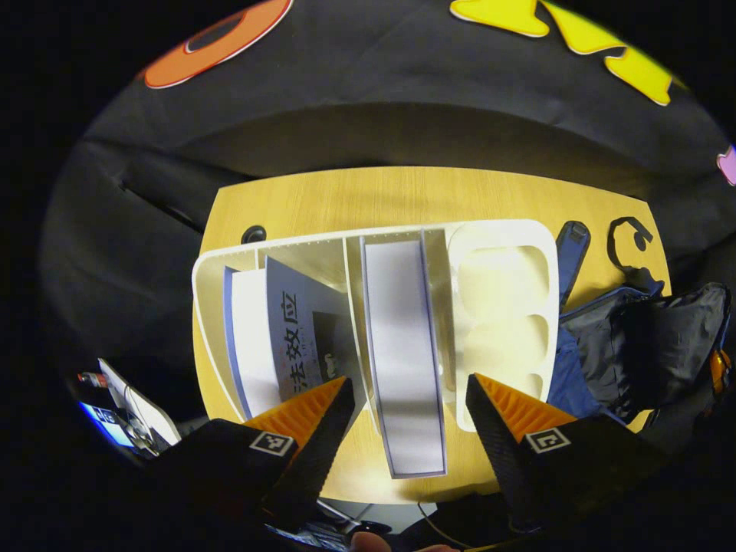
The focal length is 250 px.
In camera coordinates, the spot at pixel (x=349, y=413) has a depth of 13.1 cm.
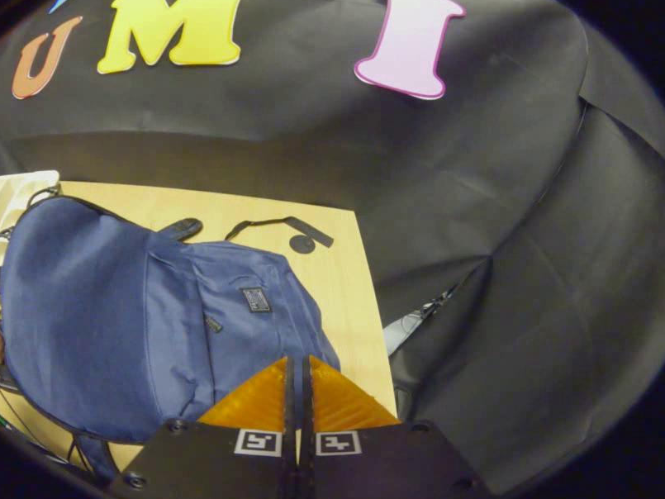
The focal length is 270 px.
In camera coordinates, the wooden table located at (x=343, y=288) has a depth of 52.4 cm.
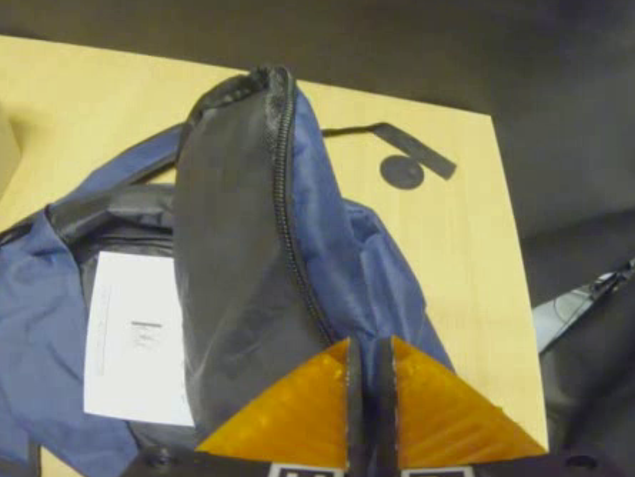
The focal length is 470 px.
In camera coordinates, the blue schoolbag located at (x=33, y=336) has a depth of 35.3 cm.
